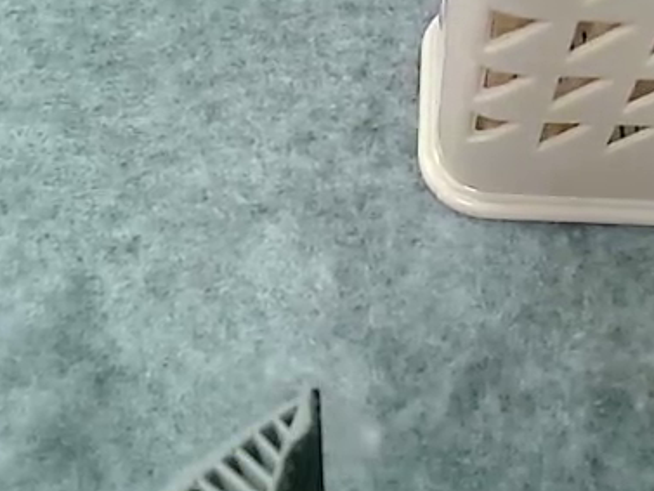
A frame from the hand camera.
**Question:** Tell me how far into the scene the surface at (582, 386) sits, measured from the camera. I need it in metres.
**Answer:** 0.177 m

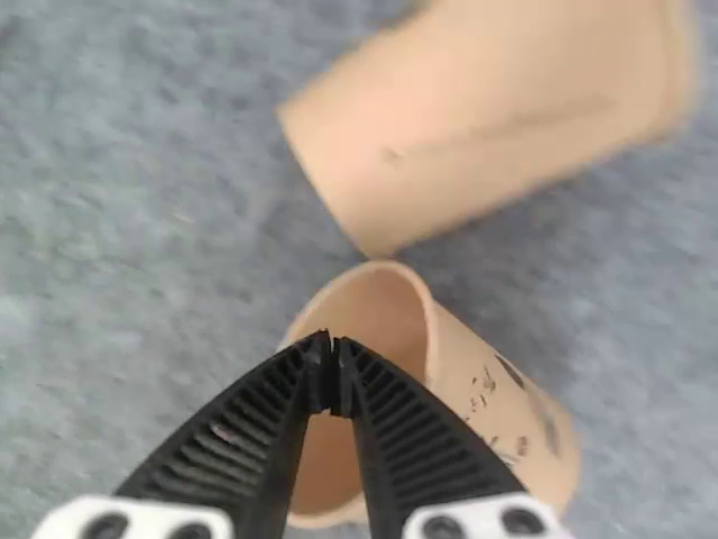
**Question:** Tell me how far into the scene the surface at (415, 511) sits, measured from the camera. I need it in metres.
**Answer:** 0.079 m

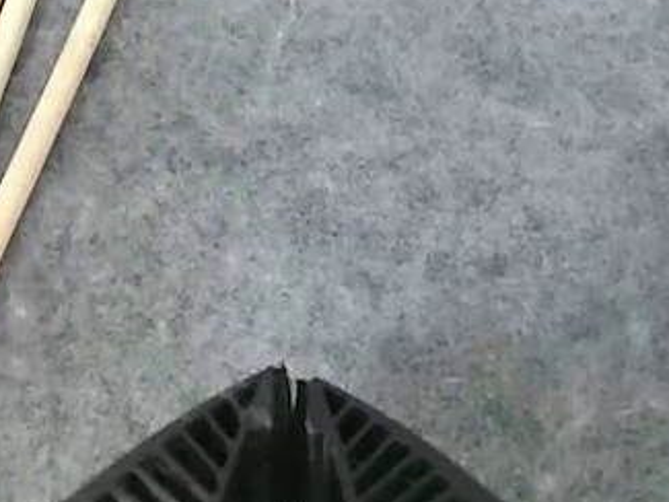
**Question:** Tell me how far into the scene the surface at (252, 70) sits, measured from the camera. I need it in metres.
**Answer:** 0.189 m

